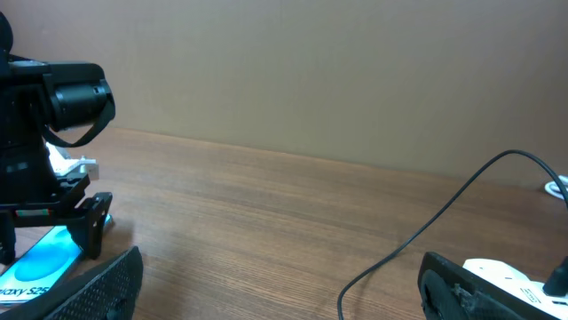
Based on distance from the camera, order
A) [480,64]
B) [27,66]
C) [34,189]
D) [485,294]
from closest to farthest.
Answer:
[485,294] < [27,66] < [34,189] < [480,64]

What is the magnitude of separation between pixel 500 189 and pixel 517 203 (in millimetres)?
44

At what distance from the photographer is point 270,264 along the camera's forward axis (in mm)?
344

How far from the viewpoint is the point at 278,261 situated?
1.146 ft

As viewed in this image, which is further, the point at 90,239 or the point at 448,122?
the point at 448,122

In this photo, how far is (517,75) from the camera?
473 mm

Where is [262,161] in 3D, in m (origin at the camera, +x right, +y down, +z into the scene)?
(-0.040, 0.005, 0.607)

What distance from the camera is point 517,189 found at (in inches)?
20.62

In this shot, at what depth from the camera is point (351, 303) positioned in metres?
0.298

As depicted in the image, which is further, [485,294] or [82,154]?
[82,154]

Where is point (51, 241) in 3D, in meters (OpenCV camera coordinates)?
(-0.274, 0.098, 0.340)

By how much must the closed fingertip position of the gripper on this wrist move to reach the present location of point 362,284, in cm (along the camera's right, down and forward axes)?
(9.1, 10.5, 22.7)

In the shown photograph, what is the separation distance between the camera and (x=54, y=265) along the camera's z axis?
309mm

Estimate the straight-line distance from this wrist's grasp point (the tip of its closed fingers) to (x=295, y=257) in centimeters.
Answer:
27.6

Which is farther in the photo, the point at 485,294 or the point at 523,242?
the point at 523,242

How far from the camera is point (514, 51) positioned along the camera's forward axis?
1.518 ft

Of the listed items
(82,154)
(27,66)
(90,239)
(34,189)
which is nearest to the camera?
(27,66)

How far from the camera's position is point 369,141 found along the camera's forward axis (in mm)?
595

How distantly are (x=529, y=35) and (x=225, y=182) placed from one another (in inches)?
21.67

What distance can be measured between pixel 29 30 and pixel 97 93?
69.5 cm

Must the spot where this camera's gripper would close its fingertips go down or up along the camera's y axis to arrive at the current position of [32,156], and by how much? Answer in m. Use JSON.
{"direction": "up", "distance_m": 0.038}

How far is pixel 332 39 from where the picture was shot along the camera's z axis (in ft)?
1.769

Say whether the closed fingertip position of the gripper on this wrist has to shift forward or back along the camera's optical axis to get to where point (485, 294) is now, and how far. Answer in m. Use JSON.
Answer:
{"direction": "back", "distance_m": 0.029}

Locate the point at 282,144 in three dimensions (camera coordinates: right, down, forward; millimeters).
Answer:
(3, -33, 656)

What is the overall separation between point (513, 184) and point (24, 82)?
738mm

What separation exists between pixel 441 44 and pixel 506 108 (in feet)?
0.521

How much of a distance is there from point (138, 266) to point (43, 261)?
31.7 cm
